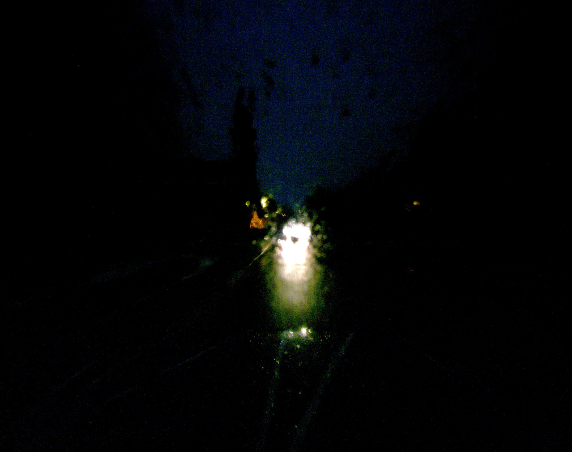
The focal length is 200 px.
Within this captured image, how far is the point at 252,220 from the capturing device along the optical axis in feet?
123

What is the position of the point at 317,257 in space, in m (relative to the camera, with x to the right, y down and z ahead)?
(1.54, 1.50, 10.35)

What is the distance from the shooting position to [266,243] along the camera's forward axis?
683 inches

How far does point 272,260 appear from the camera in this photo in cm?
961

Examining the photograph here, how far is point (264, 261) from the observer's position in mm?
9532

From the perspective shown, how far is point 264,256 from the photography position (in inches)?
431

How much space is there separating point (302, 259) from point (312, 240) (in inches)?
427

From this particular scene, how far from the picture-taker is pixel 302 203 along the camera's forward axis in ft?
219

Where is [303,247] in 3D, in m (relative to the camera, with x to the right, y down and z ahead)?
(1.27, 1.42, 15.12)

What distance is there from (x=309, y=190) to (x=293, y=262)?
5889cm

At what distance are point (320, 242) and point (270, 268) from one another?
10359mm

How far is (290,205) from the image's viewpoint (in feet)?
114

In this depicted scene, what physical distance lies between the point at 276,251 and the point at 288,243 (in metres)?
4.96

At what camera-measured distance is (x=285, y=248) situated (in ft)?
47.9

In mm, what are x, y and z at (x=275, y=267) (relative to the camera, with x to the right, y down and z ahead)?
(-465, 1597, 8105)

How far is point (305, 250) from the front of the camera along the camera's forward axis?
1337cm
